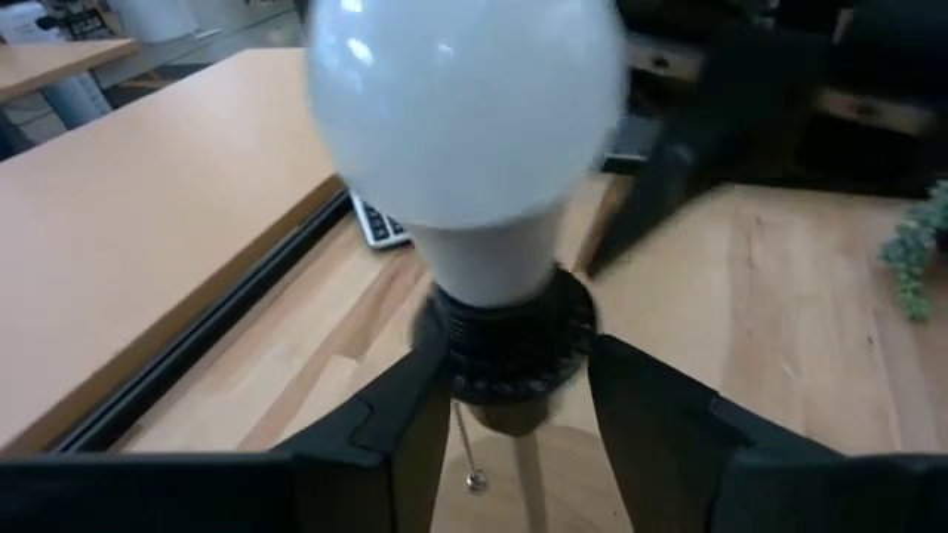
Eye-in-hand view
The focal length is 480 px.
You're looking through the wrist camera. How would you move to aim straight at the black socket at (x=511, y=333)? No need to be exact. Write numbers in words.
three millimetres left, seven millimetres up

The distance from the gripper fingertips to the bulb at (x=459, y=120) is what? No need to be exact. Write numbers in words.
fifty-nine millimetres

